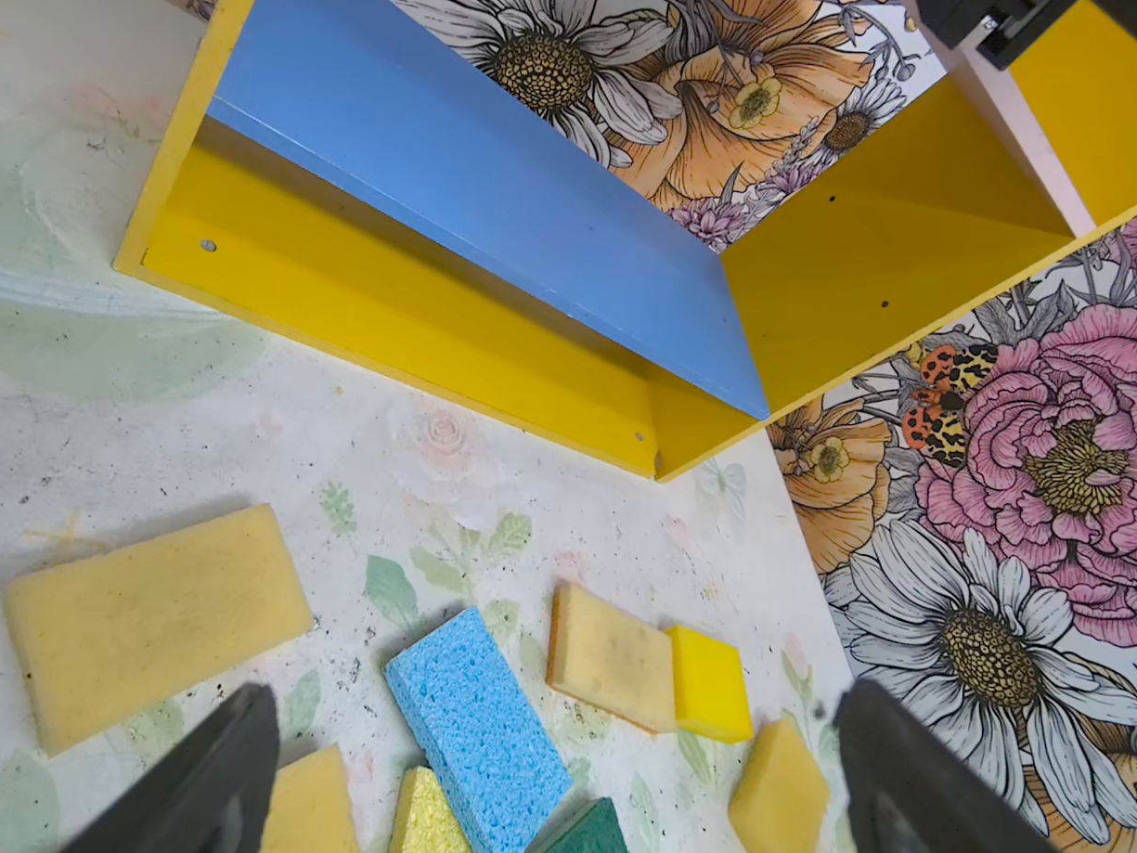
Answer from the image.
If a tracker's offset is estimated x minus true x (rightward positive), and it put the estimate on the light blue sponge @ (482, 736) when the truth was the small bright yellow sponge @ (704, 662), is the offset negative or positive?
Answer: Negative.
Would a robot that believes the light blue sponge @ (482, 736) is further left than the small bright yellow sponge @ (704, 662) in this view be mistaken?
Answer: No.
